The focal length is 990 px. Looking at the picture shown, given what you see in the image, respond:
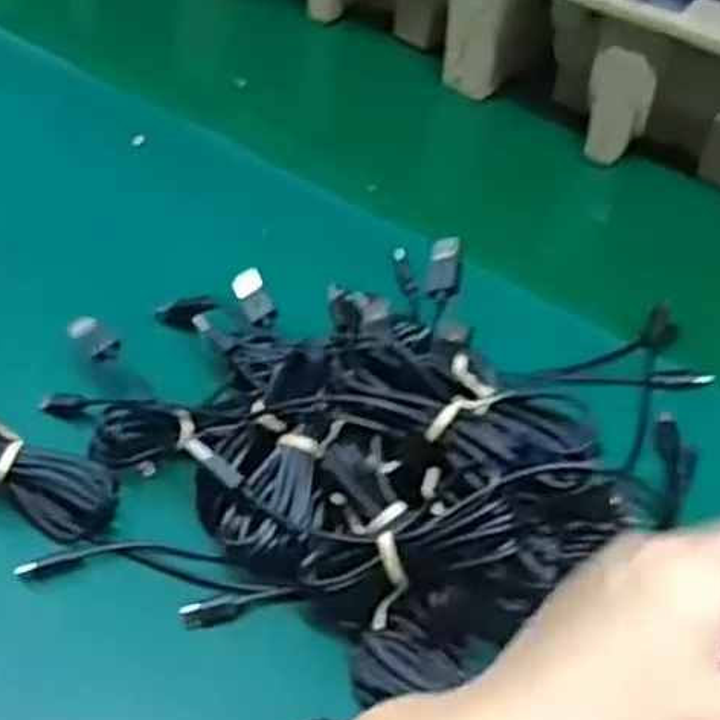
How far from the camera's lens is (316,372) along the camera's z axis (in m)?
0.414

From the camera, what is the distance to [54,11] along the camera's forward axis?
2.747 ft

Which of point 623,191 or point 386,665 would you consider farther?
point 623,191

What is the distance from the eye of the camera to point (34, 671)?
40.0cm

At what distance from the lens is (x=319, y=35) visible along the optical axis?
74.8 centimetres

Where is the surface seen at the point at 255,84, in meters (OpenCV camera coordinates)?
(-0.082, -0.213, 0.762)

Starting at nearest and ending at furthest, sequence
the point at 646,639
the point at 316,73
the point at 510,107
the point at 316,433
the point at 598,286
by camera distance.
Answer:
the point at 646,639 → the point at 316,433 → the point at 598,286 → the point at 510,107 → the point at 316,73

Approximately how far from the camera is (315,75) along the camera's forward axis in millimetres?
754

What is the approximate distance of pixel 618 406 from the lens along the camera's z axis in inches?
19.59

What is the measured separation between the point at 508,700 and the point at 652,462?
242 mm

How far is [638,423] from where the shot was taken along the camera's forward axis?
49.3cm

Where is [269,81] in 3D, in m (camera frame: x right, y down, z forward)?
(-0.071, -0.215, 0.761)

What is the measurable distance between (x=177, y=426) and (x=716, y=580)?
0.831 feet

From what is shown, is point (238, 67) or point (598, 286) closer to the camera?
point (598, 286)

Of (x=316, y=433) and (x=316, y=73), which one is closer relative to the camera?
(x=316, y=433)

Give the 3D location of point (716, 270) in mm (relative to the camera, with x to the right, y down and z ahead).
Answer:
(203, -51, 601)

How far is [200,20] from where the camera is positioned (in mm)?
768

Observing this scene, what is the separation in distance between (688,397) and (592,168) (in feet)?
0.656

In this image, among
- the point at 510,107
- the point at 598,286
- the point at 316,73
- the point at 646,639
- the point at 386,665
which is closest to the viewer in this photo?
the point at 646,639

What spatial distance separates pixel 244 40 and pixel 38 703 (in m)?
0.533

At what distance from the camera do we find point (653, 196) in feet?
2.071

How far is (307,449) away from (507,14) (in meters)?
0.344
